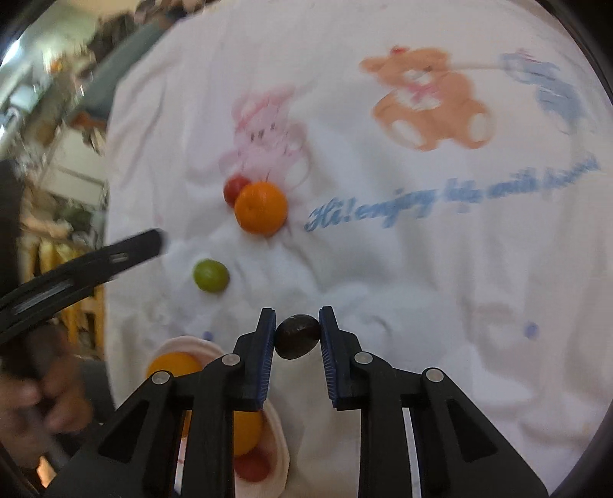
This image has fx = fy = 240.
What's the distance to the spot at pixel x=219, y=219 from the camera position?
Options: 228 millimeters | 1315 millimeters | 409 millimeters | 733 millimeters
228 millimeters

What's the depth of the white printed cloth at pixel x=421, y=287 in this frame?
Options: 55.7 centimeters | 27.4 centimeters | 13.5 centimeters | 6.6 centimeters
13.5 centimeters

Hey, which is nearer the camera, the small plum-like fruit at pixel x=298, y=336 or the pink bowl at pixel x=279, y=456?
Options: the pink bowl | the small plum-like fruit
the small plum-like fruit

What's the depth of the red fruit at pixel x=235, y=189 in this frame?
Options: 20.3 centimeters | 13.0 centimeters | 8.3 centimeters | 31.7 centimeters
20.3 centimeters

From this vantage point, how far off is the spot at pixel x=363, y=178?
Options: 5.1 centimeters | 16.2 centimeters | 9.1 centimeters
16.2 centimeters

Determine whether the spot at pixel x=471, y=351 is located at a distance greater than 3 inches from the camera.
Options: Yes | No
Yes

